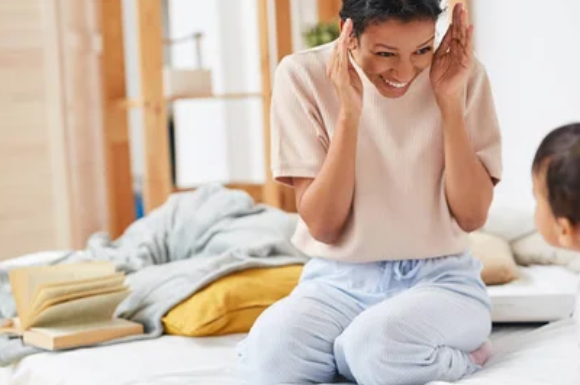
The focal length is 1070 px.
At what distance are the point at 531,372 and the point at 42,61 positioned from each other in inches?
108

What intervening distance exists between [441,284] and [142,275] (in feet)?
3.13

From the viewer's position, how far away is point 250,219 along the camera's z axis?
2.77 meters

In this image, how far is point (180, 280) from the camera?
2493 mm

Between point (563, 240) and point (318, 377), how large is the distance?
0.61 m

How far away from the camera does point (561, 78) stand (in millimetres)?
2931

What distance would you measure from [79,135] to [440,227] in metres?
2.43

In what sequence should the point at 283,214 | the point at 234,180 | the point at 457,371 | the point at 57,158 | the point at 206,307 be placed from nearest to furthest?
1. the point at 457,371
2. the point at 206,307
3. the point at 283,214
4. the point at 57,158
5. the point at 234,180

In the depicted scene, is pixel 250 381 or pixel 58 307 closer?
pixel 250 381

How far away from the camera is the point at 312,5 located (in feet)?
13.3

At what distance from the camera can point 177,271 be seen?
99.7 inches

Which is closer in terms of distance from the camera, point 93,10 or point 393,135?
point 393,135

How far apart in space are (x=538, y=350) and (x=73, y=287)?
40.3 inches

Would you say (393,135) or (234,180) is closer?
(393,135)

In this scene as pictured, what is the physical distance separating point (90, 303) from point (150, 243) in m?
0.50

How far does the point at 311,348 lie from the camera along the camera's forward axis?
6.06 feet

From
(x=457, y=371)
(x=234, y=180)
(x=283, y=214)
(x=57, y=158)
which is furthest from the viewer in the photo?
(x=234, y=180)

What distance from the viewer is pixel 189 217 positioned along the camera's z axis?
286cm

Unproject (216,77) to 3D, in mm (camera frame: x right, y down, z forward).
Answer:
(-334, -525, 4871)

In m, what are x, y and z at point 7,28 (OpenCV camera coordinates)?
(-1.05, -0.61, 4.00)

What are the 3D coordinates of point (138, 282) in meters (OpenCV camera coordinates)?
(-0.37, 0.22, 2.59)

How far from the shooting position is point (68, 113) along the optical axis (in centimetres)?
409

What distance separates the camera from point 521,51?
3045mm
